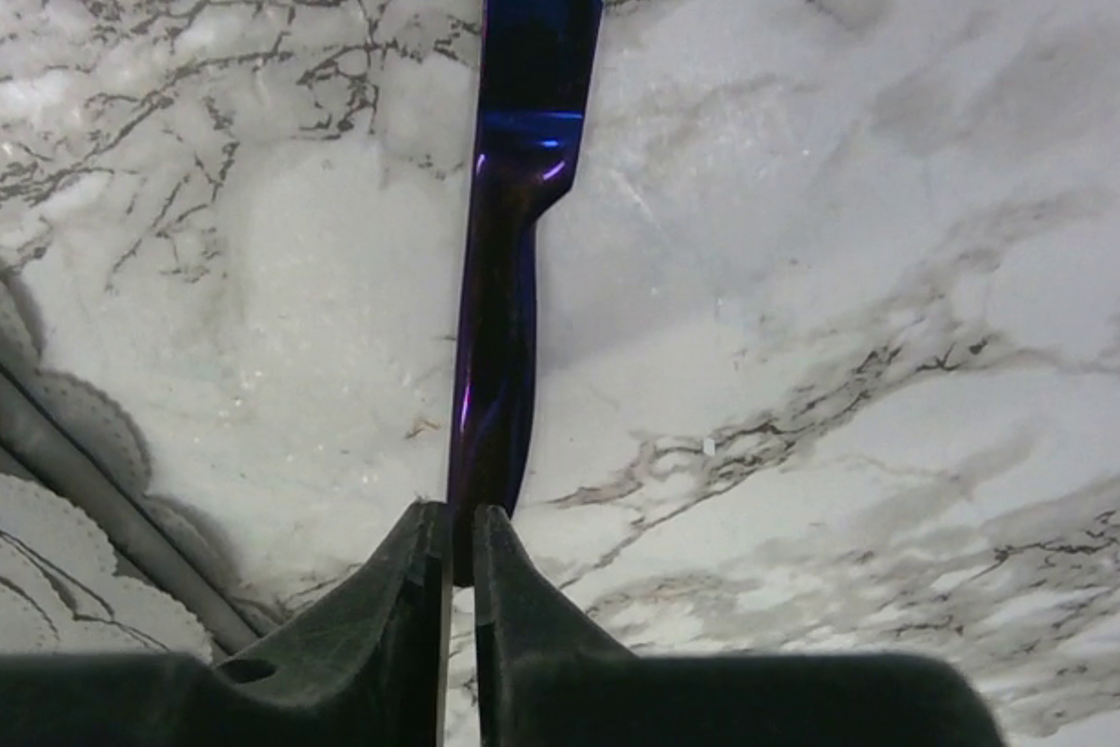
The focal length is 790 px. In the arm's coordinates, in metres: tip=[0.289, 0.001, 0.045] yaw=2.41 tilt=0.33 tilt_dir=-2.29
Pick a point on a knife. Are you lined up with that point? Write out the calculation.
Knife: at (520, 93)
Spot straight below the gripper: (466, 438)
Error right in the image ≈ 0.012 m
Error up in the image ≈ 0.071 m
Image right, in the arm's axes = (cos(yaw), sin(yaw)) = (cos(2.41), sin(2.41)) = (-0.744, 0.668)
Image up, in the arm's axes = (-sin(yaw), cos(yaw)) = (-0.668, -0.744)
Move = error right × image right + error up × image up = 0.012 × (-0.744, 0.668) + 0.071 × (-0.668, -0.744) = (-0.056, -0.045) m
New position = tip + move = (0.289, 0.001) + (-0.056, -0.045) = (0.233, -0.044) m
Length of the move = √((-0.056)² + (-0.045)²) = 0.072 m
Lined up (within 0.02 m)? 0.072 ≥ 0.02, so no
